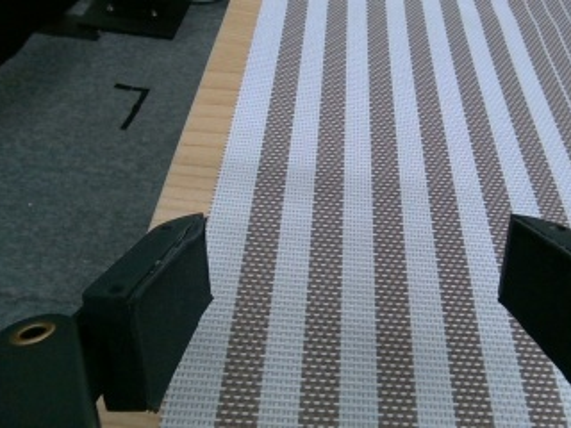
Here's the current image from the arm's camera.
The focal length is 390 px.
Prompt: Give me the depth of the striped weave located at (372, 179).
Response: Approximately 6.0 inches.

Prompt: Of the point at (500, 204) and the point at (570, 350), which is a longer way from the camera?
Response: The point at (500, 204).

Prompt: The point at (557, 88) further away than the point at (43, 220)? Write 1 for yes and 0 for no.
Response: 0

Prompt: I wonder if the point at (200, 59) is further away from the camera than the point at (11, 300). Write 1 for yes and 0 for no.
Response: 1

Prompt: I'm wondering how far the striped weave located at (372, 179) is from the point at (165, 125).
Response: Approximately 38.9 inches.

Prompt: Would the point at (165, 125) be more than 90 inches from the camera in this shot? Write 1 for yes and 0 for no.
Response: 0

